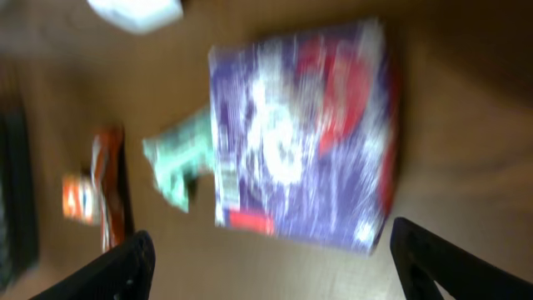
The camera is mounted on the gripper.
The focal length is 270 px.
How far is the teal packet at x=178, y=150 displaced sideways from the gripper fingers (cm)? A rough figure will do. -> That's 8 centimetres to the left.
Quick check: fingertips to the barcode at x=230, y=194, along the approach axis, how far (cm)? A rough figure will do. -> About 10 centimetres along the axis.
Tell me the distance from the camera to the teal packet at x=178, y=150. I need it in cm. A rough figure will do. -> 26 centimetres from the camera.
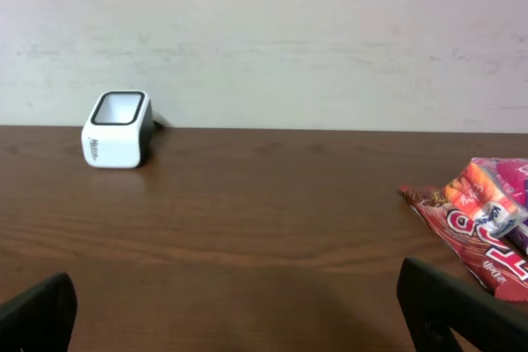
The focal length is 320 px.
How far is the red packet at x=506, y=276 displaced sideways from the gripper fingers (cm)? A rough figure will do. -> That's 24 centimetres to the right.
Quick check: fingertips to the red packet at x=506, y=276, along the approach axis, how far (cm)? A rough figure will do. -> About 15 centimetres along the axis.
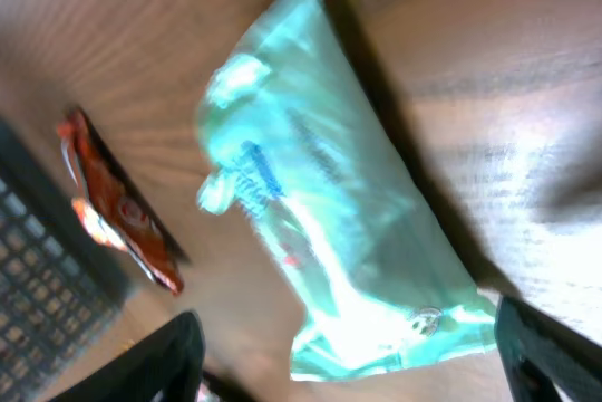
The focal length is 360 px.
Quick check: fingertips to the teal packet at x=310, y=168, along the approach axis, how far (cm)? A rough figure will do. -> About 3 centimetres along the axis.
